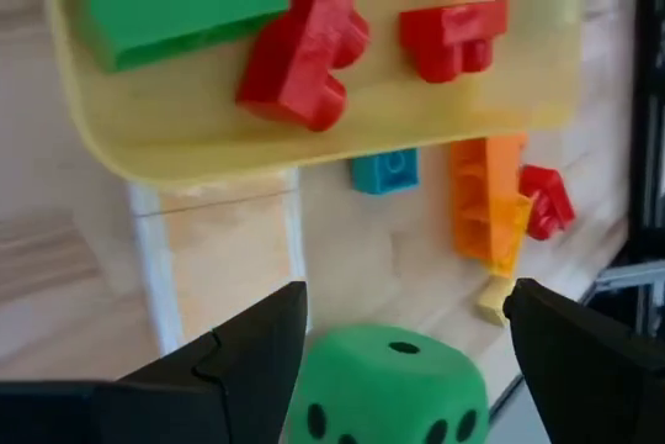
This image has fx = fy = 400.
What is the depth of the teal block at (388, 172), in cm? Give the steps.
Actual size ≈ 3.8 cm
Edges: (352, 179), (418, 167)
Size in pixels = √((418 - 352)² + (179 - 167)²) = 67 px
Depth = focal length × actual size / size in pixels = 400 × 3.8 / 67 = 22.7 cm
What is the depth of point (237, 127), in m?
0.174
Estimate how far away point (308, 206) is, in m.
0.209
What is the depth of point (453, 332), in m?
0.319
